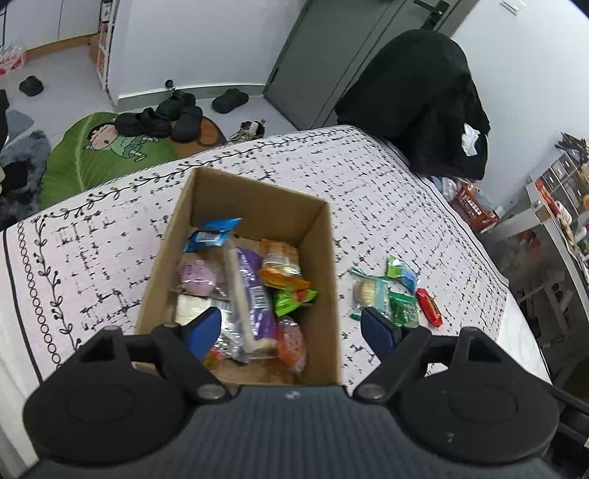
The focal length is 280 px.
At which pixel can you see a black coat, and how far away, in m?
[420, 100], 0.542 m

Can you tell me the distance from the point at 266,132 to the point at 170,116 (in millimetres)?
512

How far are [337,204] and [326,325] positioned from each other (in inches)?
10.77

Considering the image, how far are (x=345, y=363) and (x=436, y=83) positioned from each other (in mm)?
634

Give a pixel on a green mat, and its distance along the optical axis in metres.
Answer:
(99, 155), 0.830 metres

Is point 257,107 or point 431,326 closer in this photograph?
point 431,326

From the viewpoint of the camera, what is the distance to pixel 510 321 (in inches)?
19.93

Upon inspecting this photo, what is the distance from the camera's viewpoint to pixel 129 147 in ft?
2.99

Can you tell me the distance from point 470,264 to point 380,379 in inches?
24.55

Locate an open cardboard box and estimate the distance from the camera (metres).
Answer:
[317, 236], 0.308 metres

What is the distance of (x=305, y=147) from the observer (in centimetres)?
52.2

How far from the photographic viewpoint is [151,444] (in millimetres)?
38

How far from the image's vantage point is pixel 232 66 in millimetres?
1242

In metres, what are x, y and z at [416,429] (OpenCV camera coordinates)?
(0.026, 0.039, 0.044)

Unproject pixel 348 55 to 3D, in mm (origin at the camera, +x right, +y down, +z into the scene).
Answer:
(282, -940, 1097)

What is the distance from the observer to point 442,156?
66.8 cm

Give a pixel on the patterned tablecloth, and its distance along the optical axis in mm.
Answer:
(110,236), 278 mm

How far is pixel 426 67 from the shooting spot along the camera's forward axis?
1.661 ft

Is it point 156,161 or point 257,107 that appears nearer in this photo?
point 156,161

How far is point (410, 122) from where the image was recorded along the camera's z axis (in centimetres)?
59.4
